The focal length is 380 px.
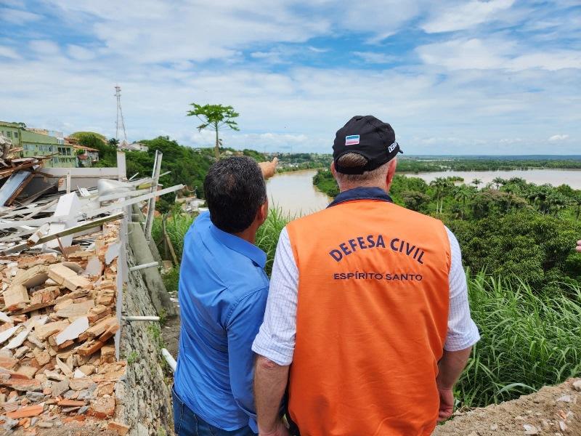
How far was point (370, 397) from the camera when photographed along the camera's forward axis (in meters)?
1.18

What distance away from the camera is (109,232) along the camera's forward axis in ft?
14.6

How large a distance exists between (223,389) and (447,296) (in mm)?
842

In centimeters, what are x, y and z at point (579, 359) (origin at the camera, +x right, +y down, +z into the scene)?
(241, 118, 313)

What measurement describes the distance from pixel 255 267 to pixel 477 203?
133 ft

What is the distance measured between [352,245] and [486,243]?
536 inches

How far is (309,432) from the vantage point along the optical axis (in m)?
1.22

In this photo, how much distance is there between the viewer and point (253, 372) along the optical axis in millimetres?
1227

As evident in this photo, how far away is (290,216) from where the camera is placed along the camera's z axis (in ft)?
23.9

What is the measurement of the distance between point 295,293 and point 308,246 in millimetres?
149

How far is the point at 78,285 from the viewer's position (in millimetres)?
2852

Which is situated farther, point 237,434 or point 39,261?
point 39,261

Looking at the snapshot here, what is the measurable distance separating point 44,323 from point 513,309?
3.96 metres

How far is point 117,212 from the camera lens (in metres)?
5.38

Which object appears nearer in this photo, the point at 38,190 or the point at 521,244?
the point at 38,190

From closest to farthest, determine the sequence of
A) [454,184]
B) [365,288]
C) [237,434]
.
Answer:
1. [365,288]
2. [237,434]
3. [454,184]

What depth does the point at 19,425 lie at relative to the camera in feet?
5.73

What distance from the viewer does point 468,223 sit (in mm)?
16531

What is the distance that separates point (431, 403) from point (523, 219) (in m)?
15.1

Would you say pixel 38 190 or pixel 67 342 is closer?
pixel 67 342

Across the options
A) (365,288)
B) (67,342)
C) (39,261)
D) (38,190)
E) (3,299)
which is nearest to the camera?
(365,288)

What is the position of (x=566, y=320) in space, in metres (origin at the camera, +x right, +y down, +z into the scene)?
(2.62, 0.98, 3.57)

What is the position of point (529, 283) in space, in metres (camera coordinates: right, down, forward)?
(6.98, 1.90, 11.00)
